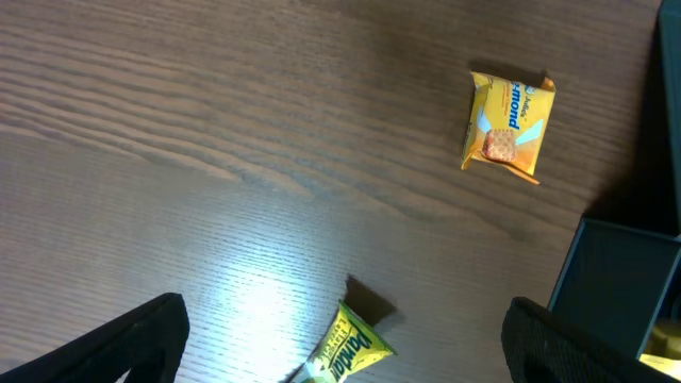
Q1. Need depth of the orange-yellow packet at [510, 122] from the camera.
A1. 24.1 cm.

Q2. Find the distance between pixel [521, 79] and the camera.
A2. 26.5 cm.

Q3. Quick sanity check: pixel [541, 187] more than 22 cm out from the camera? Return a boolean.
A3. True

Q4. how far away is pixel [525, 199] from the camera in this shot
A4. 27.4 cm.

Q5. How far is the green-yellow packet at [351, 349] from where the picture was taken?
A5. 24.9 cm.

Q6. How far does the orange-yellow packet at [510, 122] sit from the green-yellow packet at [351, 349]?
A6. 19.7 cm.

